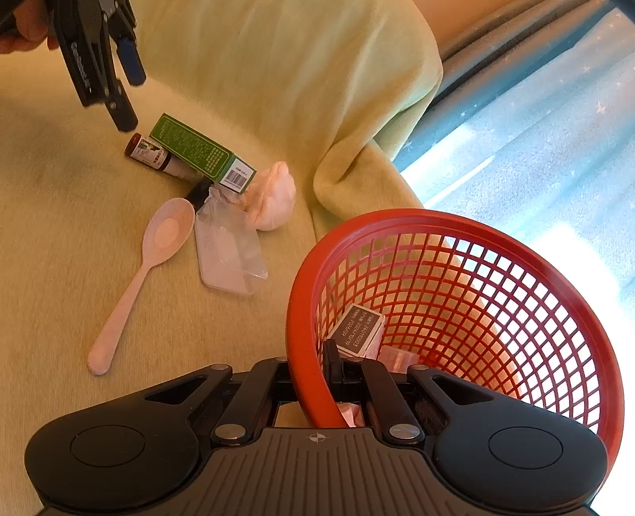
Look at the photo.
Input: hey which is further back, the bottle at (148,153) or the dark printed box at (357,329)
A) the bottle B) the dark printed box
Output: A) the bottle
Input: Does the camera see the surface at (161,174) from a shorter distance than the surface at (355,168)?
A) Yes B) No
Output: A) Yes
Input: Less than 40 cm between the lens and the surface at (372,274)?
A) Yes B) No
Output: A) Yes
